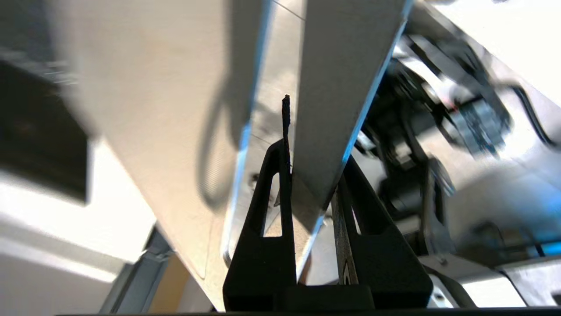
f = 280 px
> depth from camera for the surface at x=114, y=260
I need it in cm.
60.0
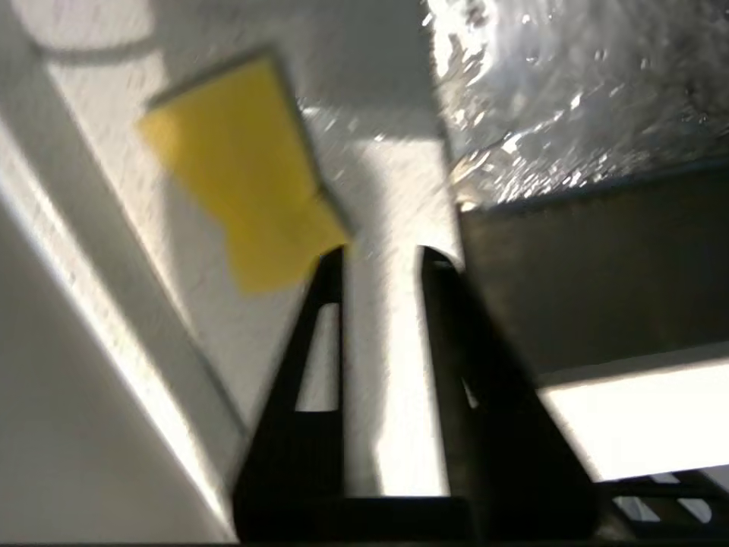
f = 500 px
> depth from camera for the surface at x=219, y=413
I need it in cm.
28.3
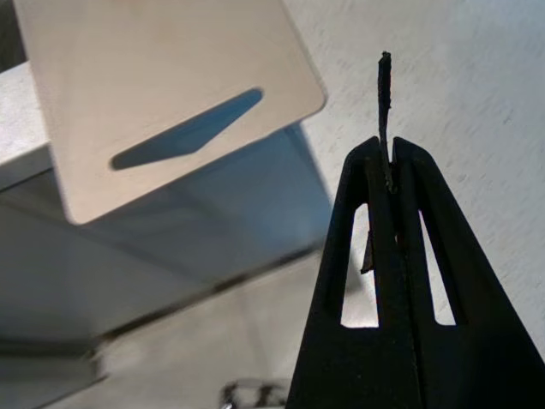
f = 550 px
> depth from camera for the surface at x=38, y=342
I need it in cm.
120.4
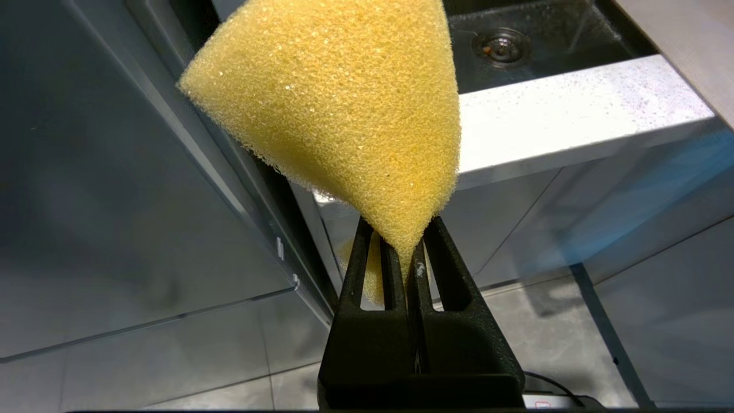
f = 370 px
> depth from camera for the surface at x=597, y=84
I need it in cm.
43.2
